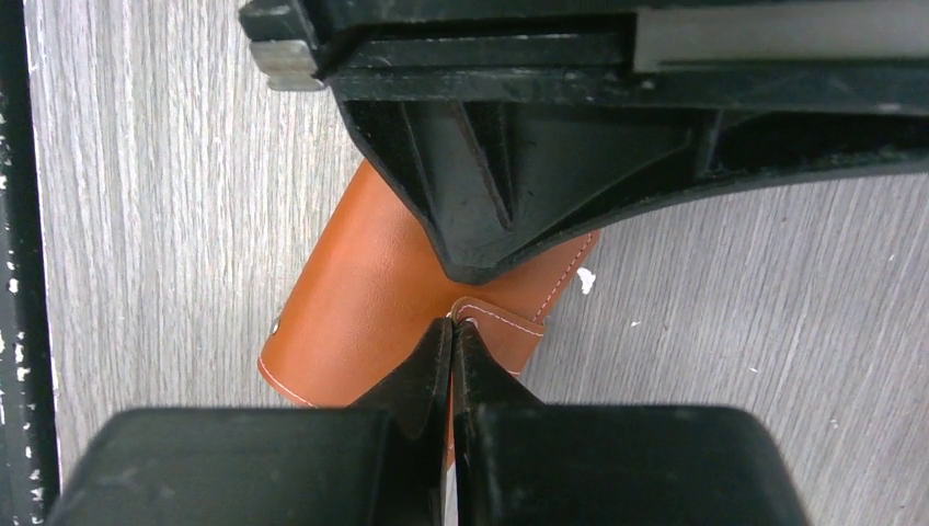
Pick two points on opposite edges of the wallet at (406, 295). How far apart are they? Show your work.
Physical size ≈ 8.1 cm
Edge pixels: (315, 247), (527, 360)
Apparent size = √((527 − 315)² + (360 − 247)²) = 240 px
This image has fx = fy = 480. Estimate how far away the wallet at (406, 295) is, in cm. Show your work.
Depth = focal length × physical size / apparent size = 480 × 8.1 / 240 = 16.2 cm
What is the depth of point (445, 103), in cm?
9.3
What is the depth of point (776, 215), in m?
0.17
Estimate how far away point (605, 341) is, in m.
0.18
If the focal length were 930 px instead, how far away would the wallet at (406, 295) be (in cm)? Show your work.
Depth = focal length × physical size / apparent size = 930 × 8.1 / 240 = 31.4 cm
